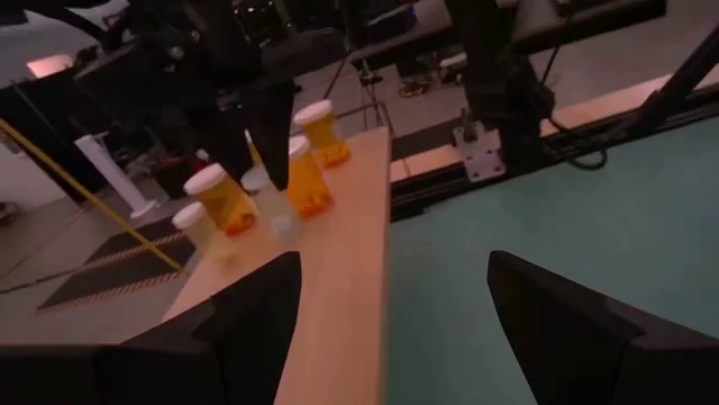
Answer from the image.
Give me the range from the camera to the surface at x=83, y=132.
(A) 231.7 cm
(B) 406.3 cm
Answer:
(B) 406.3 cm
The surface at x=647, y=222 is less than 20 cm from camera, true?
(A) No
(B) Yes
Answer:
(A) No
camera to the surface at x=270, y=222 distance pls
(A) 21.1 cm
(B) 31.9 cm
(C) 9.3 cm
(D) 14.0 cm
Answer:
(B) 31.9 cm
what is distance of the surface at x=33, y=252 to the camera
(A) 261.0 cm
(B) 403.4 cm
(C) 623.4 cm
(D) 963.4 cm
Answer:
(B) 403.4 cm
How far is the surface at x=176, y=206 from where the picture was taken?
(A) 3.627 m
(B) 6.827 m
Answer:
(A) 3.627 m
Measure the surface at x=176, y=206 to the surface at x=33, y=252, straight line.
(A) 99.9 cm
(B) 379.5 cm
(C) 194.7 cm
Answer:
(C) 194.7 cm
